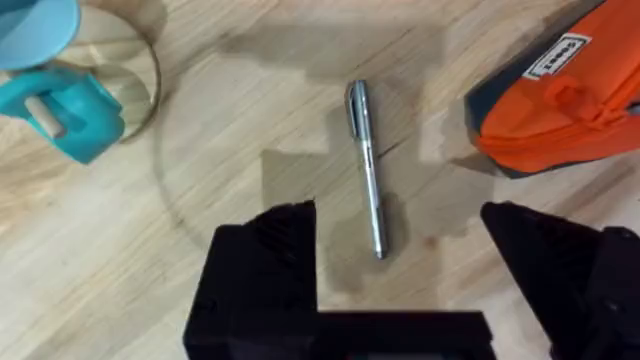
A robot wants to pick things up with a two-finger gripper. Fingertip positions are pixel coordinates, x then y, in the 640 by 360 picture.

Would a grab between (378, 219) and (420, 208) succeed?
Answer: No

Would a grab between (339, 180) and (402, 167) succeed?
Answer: Yes

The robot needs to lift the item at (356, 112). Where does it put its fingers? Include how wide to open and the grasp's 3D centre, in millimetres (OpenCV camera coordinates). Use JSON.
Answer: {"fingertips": [[348, 176], [392, 168]], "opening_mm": 35, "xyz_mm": [42, -9, 288]}

